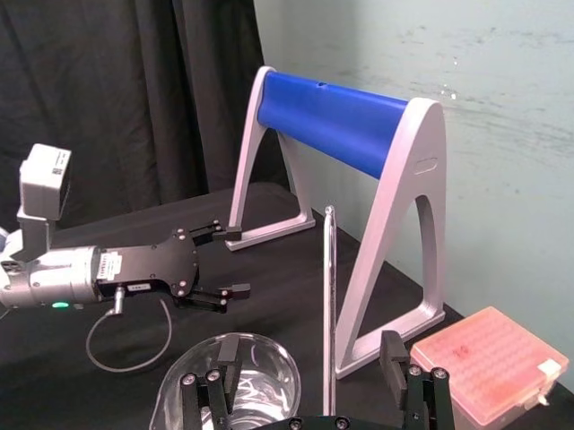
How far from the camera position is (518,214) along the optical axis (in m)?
0.61

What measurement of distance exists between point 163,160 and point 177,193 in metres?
0.10

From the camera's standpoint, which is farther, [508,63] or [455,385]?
[508,63]

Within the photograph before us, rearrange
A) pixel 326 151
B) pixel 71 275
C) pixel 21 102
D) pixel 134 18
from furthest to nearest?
1. pixel 21 102
2. pixel 134 18
3. pixel 326 151
4. pixel 71 275

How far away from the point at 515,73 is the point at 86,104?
1086 millimetres

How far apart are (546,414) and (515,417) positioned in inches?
1.51

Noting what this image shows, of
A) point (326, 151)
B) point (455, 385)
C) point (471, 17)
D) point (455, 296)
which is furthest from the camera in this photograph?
point (455, 296)

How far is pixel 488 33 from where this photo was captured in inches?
22.46

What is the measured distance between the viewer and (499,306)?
2.267 ft

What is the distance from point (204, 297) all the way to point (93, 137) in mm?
970

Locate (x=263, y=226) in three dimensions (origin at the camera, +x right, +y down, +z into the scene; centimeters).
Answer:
(-5.0, 1.0, 64.8)

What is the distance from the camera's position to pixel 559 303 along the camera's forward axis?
58.7cm

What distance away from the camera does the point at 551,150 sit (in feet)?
1.76

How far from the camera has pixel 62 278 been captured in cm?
32.6

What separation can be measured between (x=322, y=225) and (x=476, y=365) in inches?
14.42

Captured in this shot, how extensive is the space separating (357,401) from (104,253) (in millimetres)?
295

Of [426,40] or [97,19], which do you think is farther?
[97,19]

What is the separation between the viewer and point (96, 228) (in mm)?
666

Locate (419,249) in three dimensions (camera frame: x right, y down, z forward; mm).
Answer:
(310, 70, 850)

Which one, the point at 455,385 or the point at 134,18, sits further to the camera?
the point at 134,18

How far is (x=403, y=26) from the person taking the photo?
71.5 cm

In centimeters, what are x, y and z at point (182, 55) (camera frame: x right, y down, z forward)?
(-28.5, -43.5, 92.5)

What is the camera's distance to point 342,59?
2.986ft
